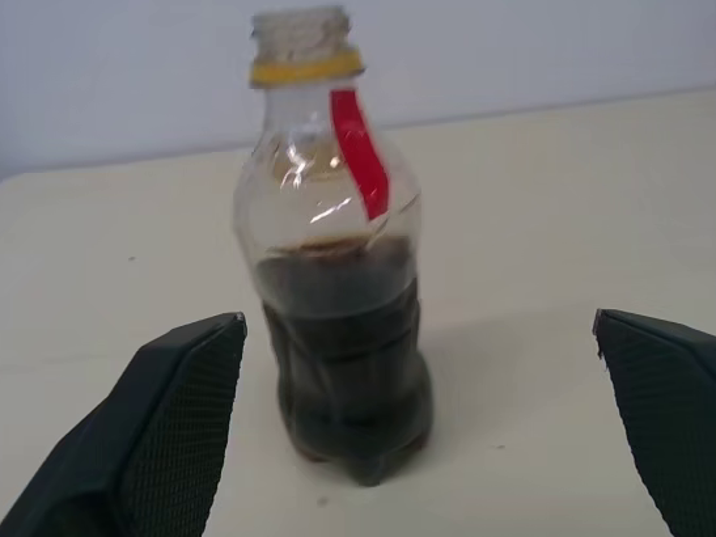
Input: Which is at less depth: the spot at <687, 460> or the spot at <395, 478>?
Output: The spot at <687, 460> is nearer the lens.
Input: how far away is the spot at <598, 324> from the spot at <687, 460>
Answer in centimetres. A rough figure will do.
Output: Just about 3 centimetres.
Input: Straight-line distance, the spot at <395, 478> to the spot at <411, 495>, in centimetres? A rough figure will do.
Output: Straight line: 1 centimetre.
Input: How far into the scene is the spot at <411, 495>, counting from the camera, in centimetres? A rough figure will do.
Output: 20 centimetres.
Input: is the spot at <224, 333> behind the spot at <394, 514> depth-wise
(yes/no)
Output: no
